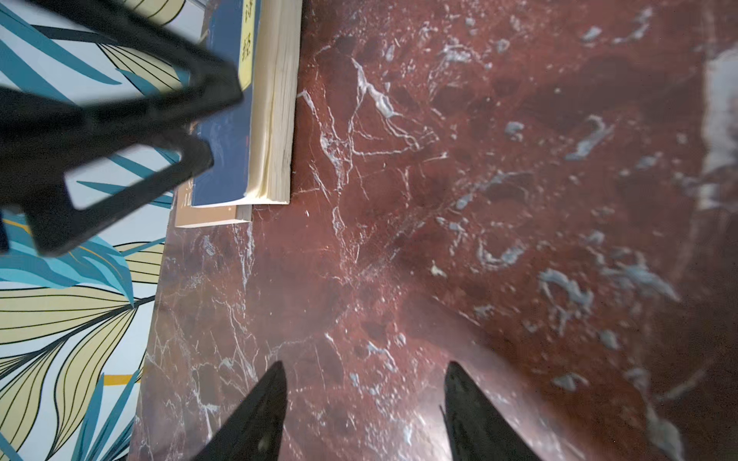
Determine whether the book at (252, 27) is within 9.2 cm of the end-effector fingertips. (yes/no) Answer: no
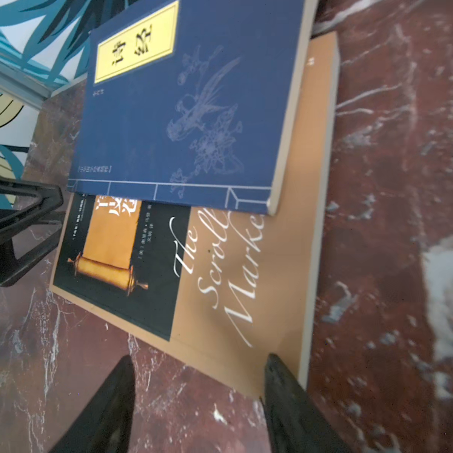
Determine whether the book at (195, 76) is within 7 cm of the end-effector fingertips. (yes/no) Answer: no
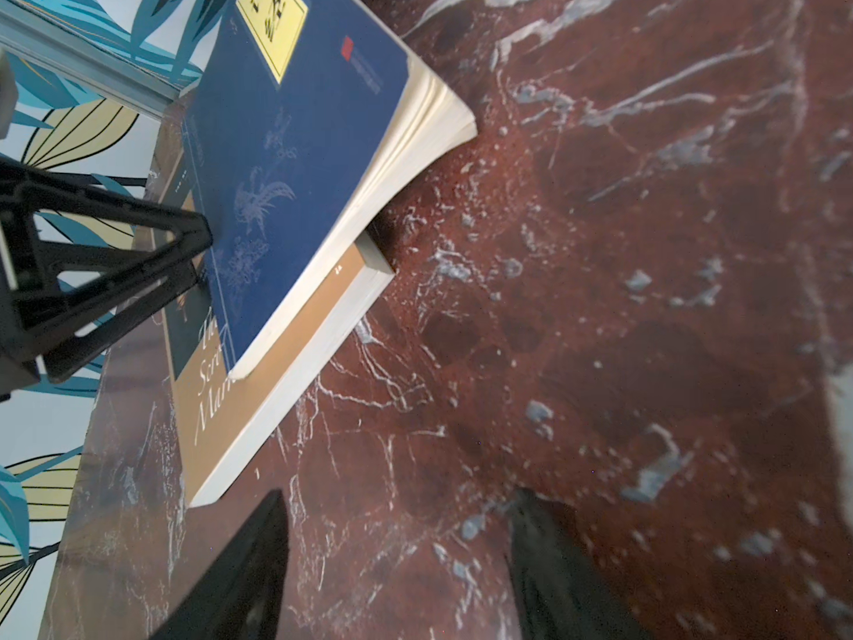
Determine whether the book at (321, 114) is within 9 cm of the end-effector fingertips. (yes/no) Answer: no
